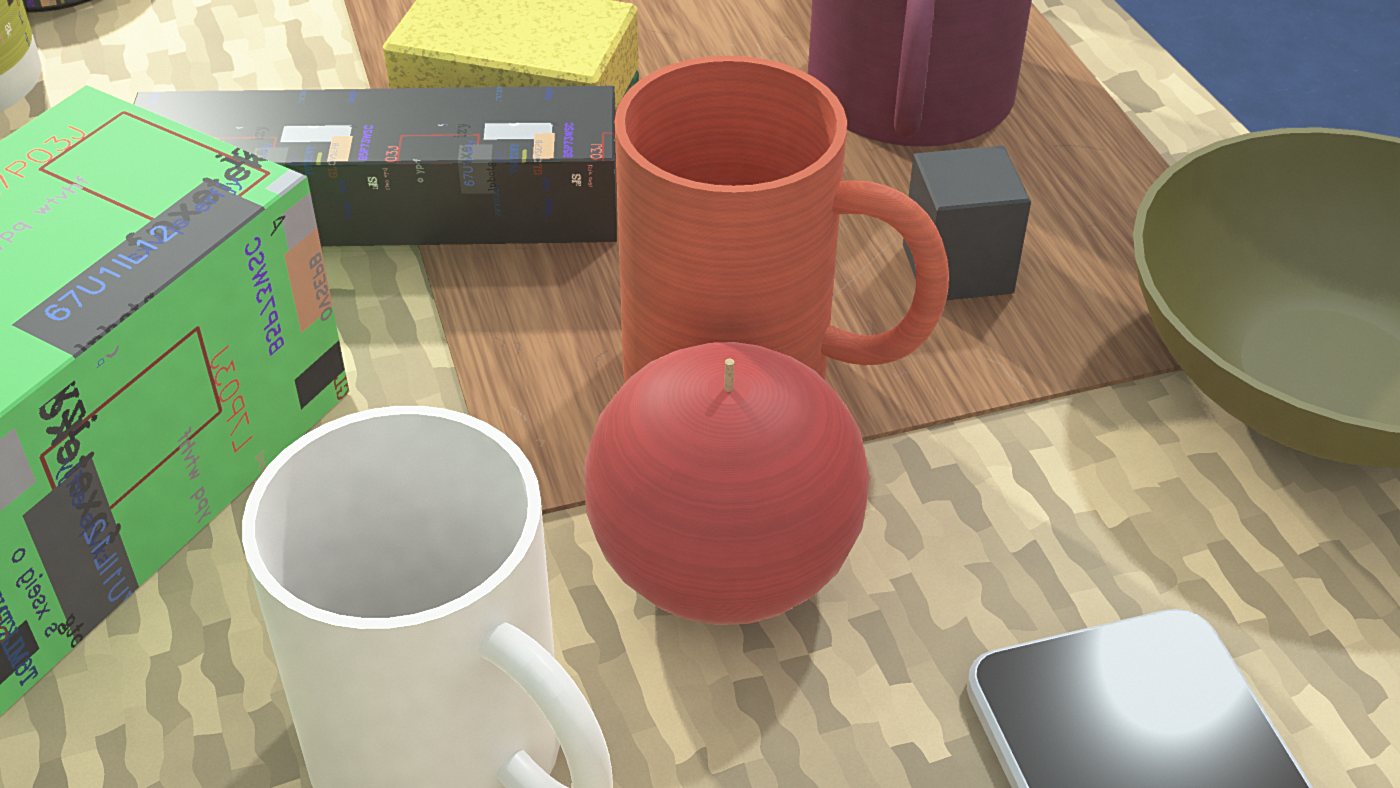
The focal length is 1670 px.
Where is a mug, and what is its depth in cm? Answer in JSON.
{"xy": [410, 550], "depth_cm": 45.9}
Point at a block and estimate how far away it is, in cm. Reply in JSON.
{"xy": [973, 216], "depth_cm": 56.8}
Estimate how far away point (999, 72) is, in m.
0.649
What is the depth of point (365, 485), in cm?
43.6
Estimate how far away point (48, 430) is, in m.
0.443
